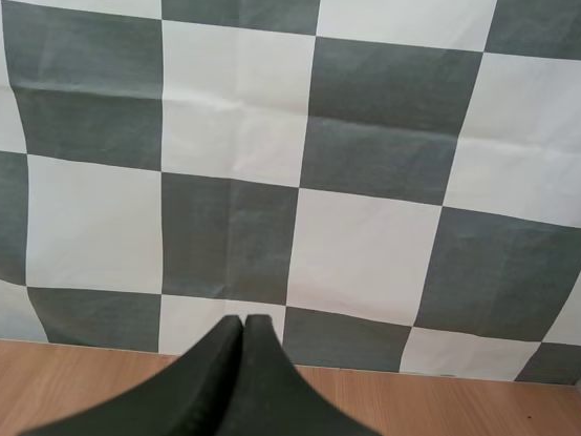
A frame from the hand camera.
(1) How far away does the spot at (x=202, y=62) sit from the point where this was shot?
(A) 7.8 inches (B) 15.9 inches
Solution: (B)
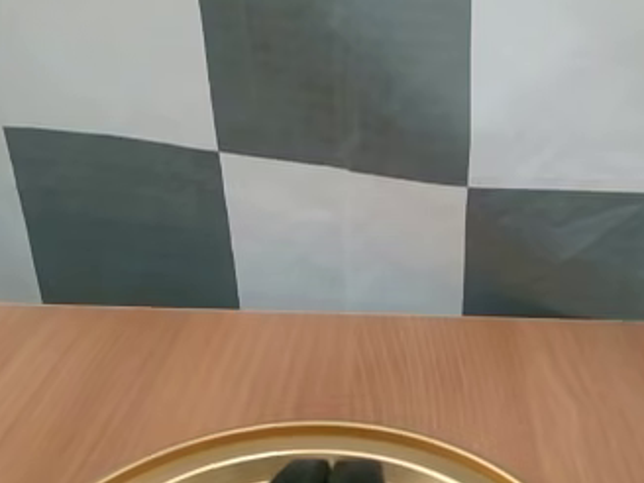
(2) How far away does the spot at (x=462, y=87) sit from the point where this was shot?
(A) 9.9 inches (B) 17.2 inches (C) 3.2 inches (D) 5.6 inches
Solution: (B)
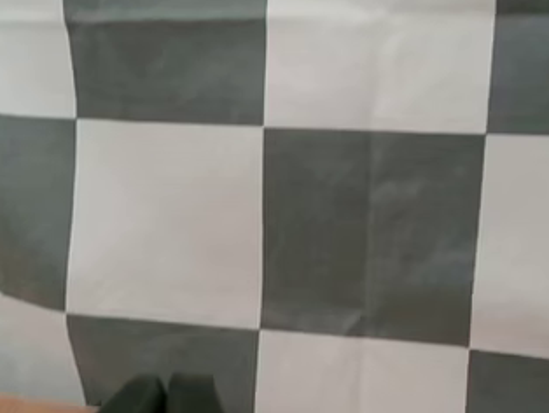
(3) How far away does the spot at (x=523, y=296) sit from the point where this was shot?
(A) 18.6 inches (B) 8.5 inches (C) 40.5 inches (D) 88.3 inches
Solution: (A)
